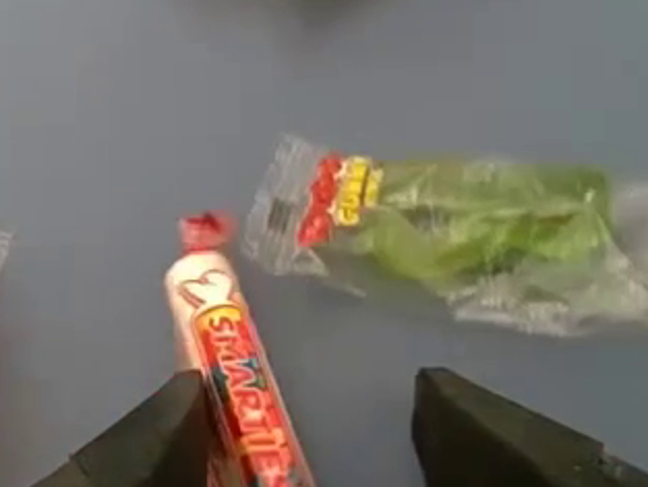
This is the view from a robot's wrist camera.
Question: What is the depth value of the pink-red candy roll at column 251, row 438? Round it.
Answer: 10 centimeters

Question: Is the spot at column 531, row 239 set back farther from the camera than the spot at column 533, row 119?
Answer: no

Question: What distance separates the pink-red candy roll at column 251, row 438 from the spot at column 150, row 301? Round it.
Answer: 4 centimeters

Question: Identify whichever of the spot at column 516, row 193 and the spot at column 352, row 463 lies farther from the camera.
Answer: the spot at column 516, row 193

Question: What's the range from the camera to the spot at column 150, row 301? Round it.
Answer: 12 centimeters

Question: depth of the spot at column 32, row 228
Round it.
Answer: 13 centimeters

